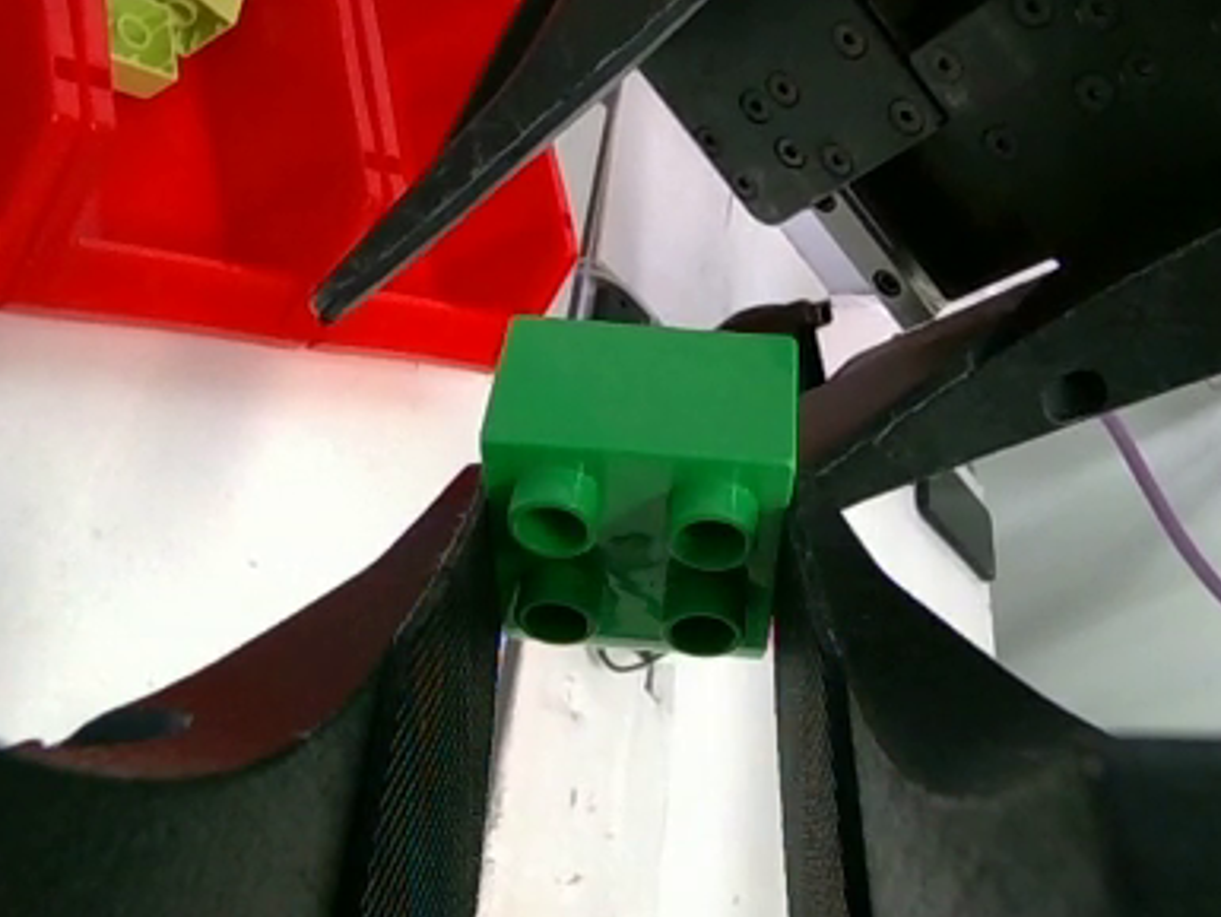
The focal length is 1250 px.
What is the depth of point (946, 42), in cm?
17.3
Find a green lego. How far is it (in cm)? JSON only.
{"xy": [639, 445], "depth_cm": 11.9}
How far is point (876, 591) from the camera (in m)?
0.105
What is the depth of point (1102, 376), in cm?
16.6
